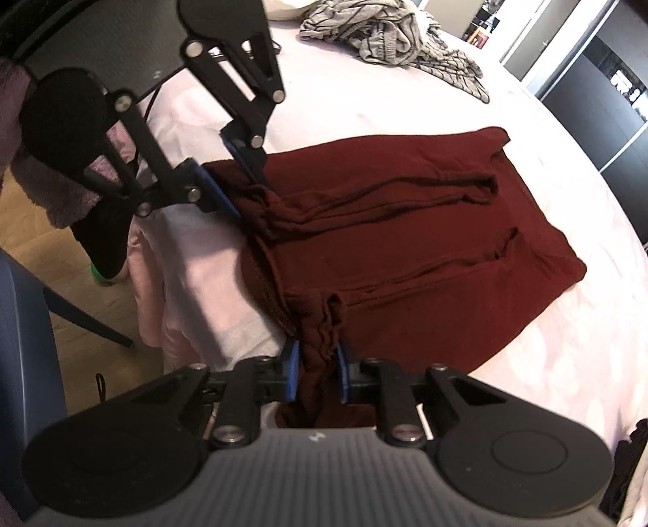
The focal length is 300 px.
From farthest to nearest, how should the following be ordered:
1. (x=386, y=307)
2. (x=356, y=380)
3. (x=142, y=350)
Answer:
(x=142, y=350), (x=386, y=307), (x=356, y=380)

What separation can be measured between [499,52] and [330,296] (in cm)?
421.7

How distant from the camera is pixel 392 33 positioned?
0.365 meters

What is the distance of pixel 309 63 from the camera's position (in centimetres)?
34.1

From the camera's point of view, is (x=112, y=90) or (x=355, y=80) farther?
(x=355, y=80)

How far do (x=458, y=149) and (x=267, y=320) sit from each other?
0.914 ft

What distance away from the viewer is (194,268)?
188 millimetres

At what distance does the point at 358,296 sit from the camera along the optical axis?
0.183 meters

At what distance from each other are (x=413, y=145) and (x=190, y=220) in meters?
0.215

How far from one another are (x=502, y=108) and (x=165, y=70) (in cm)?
78.9

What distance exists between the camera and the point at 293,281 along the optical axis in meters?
0.185

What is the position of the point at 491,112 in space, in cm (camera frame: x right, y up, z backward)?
(36.8, 34.4, -50.6)

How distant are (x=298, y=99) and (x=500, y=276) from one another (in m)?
0.268

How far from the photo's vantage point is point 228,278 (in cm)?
18.8

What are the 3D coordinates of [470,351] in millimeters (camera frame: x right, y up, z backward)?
(102, -53, -183)

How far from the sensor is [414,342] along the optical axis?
0.167 meters

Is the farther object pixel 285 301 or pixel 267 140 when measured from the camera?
pixel 267 140

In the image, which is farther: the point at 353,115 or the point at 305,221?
the point at 353,115

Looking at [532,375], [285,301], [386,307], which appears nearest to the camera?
[285,301]

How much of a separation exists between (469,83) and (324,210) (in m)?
0.572

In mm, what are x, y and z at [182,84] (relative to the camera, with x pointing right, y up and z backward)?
(-148, 203, -256)

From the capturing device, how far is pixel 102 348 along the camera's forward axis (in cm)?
53.9

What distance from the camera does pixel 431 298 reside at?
0.202 meters
